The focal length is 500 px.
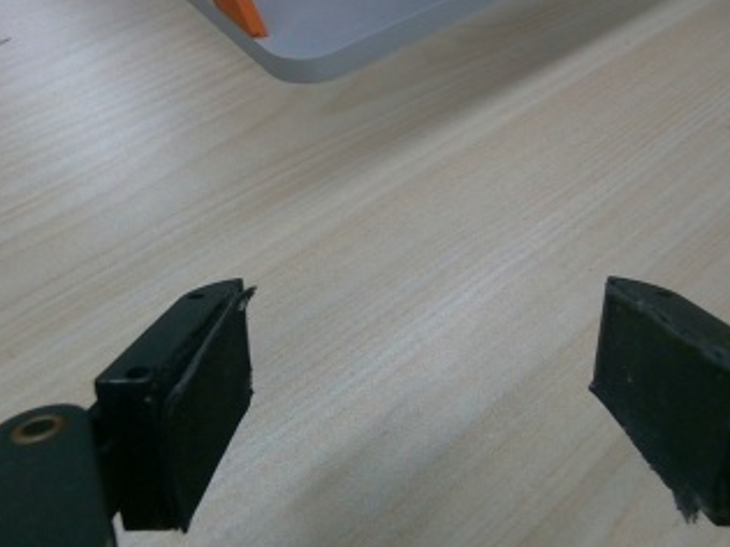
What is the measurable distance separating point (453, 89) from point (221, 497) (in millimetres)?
179

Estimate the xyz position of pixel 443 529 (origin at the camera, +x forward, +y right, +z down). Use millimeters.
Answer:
(116, 19, 60)

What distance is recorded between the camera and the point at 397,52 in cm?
23.3

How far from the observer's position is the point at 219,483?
12.5cm

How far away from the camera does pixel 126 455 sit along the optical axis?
65 millimetres

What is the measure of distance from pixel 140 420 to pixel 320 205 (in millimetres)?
123

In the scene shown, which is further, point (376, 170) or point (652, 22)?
point (652, 22)

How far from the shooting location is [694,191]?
6.95 inches

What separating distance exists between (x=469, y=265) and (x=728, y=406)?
0.10 m

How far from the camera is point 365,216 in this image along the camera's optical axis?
6.88 inches

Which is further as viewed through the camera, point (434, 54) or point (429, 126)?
point (434, 54)

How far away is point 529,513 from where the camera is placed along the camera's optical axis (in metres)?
0.12

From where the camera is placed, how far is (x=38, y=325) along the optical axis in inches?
6.06

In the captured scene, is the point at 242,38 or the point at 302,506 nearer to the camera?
the point at 302,506

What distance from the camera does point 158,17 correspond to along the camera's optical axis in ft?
0.85

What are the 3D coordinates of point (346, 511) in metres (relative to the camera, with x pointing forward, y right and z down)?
(0.119, -0.004, 0.056)

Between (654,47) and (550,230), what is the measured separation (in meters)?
0.14

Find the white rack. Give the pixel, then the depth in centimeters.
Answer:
(344, 31), 23.5 centimeters
